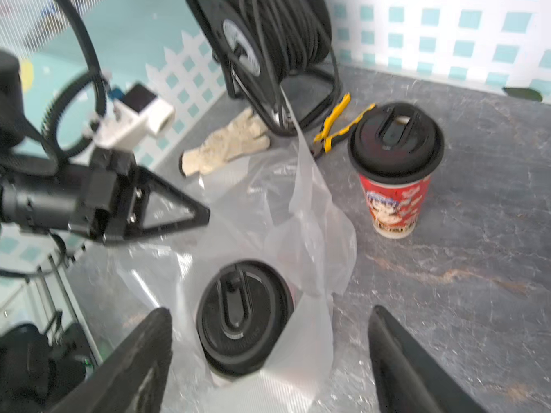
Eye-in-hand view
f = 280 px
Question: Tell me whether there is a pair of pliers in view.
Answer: Yes, there is.

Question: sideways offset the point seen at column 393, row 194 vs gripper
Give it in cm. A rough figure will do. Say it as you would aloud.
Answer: Right by thirteen centimetres

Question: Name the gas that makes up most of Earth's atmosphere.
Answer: Nitrogen

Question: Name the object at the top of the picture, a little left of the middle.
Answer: It is a reel wound with dark cable.

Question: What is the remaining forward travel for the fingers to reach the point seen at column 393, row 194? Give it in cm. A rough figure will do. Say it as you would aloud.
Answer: Eighteen centimetres

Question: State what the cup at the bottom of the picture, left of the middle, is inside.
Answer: The cup is inside a clear plastic bag.

